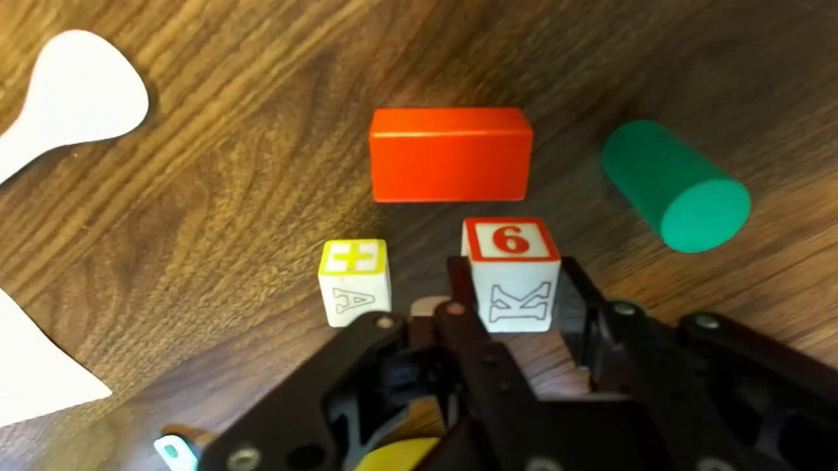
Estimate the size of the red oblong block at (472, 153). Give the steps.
Physical size ≈ 5.9 cm
Edge pixels: (371, 155), (530, 153)
Apparent size = √((530 − 371)² + (155 − 153)²) = 159 px
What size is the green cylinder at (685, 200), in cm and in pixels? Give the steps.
Physical size ≈ 6.4 cm
Edge pixels: (605, 142), (733, 235)
Apparent size = √((733 − 605)² + (235 − 142)²) = 158 px
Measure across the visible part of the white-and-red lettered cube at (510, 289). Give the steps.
Physical size ≈ 4.1 cm
Edge pixels: (510, 218), (510, 331)
Apparent size = 331 − 218 = 113 px
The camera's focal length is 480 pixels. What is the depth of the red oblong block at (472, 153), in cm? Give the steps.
Distance from the camera = focal length × physical size ÷ apparent size = 480 × 5.9 ÷ 159 = 17.8 cm
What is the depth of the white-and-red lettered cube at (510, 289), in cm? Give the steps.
Distance from the camera = focal length × physical size ÷ apparent size = 480 × 4.1 ÷ 113 = 17.4 cm
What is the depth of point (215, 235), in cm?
23.0
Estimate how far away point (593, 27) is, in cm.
18.2
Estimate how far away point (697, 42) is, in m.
0.186
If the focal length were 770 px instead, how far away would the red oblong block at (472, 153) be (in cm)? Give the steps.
Distance from the camera = focal length × physical size ÷ apparent size = 770 × 5.9 ÷ 159 = 28.6 cm
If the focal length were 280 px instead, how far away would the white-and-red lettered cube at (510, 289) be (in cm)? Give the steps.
Distance from the camera = focal length × physical size ÷ apparent size = 280 × 4.1 ÷ 113 = 10.2 cm
